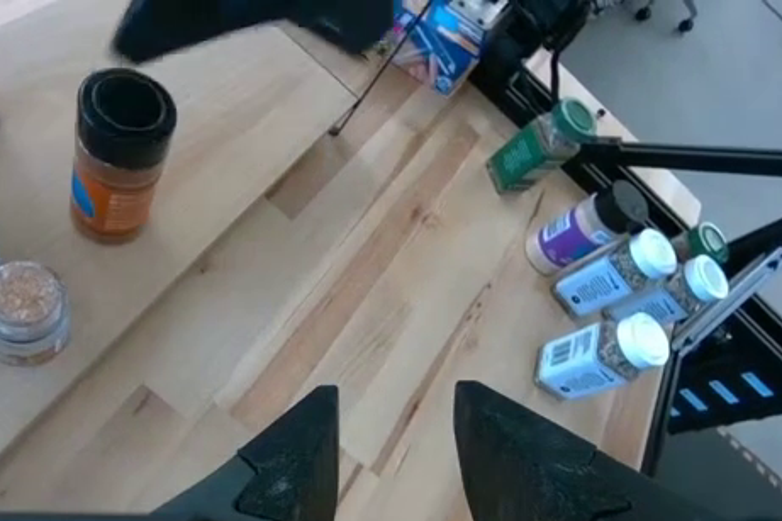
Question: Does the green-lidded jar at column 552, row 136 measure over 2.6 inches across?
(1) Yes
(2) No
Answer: 2

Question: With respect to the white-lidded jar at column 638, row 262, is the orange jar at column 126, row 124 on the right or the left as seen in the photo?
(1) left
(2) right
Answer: 1

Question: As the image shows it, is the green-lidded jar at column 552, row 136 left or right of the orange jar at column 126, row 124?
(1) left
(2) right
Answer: 2

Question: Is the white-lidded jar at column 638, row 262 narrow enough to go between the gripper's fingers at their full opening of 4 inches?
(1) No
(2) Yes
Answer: 2

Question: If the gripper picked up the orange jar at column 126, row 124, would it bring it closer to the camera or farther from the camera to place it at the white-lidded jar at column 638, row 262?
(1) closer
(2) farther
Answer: 2

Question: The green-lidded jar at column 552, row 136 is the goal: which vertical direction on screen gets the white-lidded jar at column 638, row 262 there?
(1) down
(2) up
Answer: 2

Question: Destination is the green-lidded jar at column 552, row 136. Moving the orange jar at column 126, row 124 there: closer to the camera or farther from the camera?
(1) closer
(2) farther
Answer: 2

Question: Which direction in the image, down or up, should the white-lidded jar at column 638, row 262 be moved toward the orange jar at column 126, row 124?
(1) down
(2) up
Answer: 2

